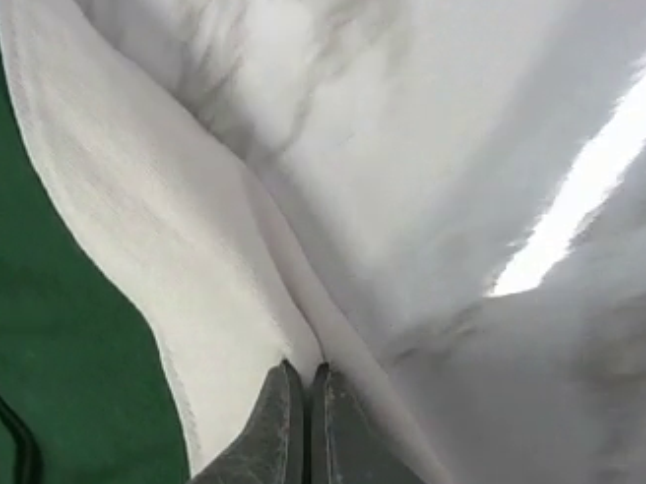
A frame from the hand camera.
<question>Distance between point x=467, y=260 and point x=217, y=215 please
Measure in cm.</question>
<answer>5.7</answer>
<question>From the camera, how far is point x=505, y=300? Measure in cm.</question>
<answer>12.8</answer>
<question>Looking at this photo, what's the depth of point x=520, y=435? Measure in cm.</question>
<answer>13.0</answer>
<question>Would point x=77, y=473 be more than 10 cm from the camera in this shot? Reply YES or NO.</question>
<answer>YES</answer>
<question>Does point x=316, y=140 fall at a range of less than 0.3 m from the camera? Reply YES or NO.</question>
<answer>YES</answer>
